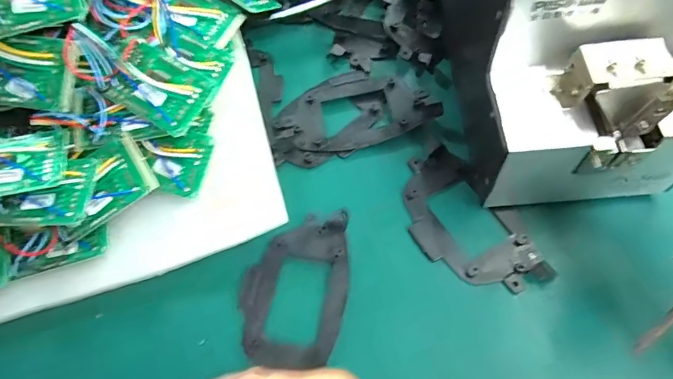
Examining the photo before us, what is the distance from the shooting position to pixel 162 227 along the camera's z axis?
315mm

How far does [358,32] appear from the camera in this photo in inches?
16.10

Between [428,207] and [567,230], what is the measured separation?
9.3 cm

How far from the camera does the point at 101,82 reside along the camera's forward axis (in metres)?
0.31

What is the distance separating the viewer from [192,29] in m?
0.36

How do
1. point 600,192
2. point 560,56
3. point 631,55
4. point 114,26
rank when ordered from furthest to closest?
point 114,26, point 600,192, point 560,56, point 631,55

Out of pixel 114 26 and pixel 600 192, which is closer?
pixel 600 192

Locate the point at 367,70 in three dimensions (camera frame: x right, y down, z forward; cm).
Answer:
(2.6, -10.1, 38.0)

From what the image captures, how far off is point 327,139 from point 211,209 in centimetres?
10.3

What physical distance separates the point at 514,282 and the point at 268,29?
30.2 cm

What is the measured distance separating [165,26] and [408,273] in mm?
259

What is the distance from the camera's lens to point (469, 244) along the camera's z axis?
0.997 ft

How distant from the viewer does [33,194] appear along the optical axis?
0.30m

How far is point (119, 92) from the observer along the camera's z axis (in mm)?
315

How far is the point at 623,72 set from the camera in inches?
9.25

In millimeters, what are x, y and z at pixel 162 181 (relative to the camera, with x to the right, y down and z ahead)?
(-126, -6, 325)

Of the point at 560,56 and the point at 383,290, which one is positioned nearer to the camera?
the point at 560,56

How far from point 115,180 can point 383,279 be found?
0.20m

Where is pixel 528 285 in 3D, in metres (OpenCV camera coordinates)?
(0.124, 0.062, 0.292)

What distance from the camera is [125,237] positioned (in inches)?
12.48

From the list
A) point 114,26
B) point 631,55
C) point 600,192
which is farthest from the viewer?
point 114,26

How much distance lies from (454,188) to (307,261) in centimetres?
11.6
